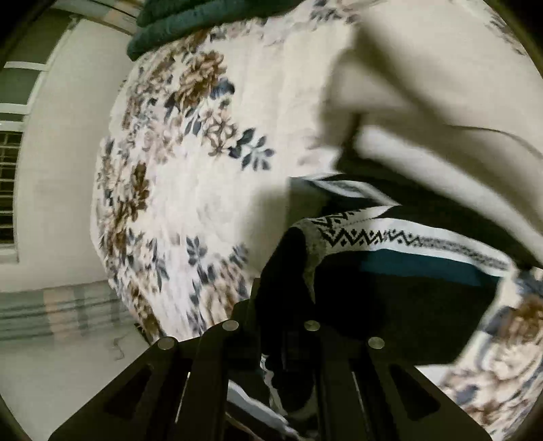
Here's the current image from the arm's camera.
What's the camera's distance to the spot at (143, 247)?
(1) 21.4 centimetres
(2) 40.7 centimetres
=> 2
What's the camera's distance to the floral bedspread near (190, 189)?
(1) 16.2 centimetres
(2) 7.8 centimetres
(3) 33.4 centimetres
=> 3
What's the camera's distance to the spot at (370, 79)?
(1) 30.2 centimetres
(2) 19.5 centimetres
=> 2
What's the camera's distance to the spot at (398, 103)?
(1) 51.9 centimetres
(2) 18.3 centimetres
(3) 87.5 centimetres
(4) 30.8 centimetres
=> 2
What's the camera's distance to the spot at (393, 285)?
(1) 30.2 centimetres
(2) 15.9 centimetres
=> 2
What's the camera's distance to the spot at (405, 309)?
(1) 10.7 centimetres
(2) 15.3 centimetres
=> 2
